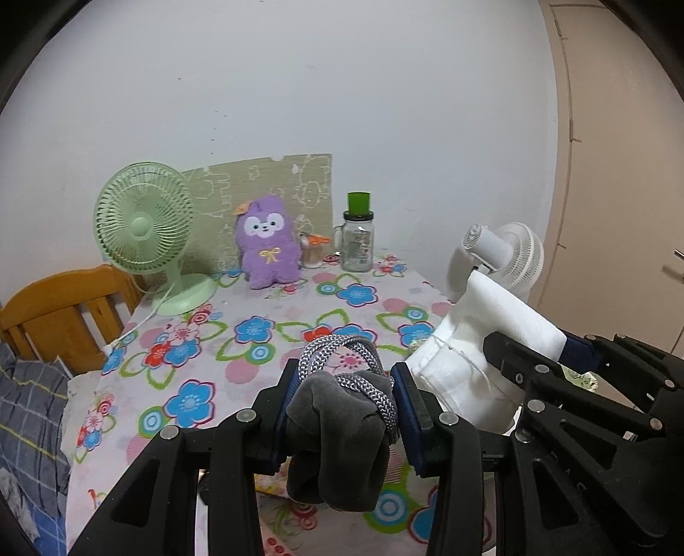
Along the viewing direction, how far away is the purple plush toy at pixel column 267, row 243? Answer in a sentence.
In this image, the depth of the purple plush toy at pixel column 267, row 243 is roughly 55.0 centimetres.
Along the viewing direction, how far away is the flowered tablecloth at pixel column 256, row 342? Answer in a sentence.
In this image, the depth of the flowered tablecloth at pixel column 256, row 342 is roughly 41.4 centimetres.
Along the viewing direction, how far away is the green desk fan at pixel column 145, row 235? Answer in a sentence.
In this image, the depth of the green desk fan at pixel column 145, row 235 is roughly 35.0 centimetres.
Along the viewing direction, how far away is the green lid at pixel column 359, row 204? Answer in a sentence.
In this image, the depth of the green lid at pixel column 359, row 204 is roughly 56.0 centimetres.
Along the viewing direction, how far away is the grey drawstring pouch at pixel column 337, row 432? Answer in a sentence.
In this image, the depth of the grey drawstring pouch at pixel column 337, row 432 is roughly 7.7 centimetres.
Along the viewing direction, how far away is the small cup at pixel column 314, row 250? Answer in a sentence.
In this image, the depth of the small cup at pixel column 314, row 250 is roughly 63.1 centimetres.
